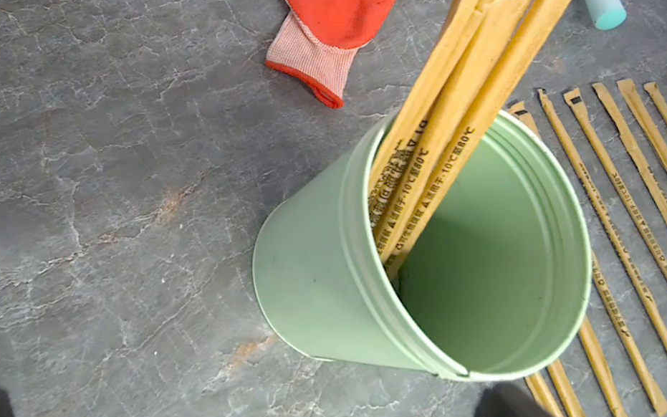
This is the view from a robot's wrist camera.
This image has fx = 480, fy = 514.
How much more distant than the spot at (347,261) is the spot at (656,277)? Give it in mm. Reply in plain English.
My estimate is 270 millimeters.
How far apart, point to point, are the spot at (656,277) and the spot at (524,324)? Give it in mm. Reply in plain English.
291 millimeters or so.
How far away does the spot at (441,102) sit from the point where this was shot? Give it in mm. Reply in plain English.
203 millimeters from the camera.
